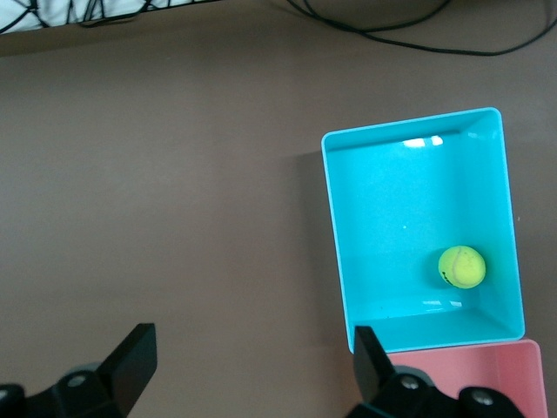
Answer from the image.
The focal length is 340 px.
- Thinking about their actual sizes, which is smaller, the blue bin @ (419, 186) or the tennis ball?
- The tennis ball.
- In image coordinates, is the blue bin @ (419, 186) located right or left of the pink bin @ (507, 367)?
- Left.
- Using the wrist camera's axes, express the position of the blue bin @ (419, 186) relative to the tennis ball @ (461, 263) as left/right, up/down and forward/back distances.
- 0.042 metres left, then 0.119 metres up, then 0.056 metres forward.
- The blue bin @ (419, 186) stays where it is. Does the pink bin @ (507, 367) need to move up or down in the image to get there?
- Up.
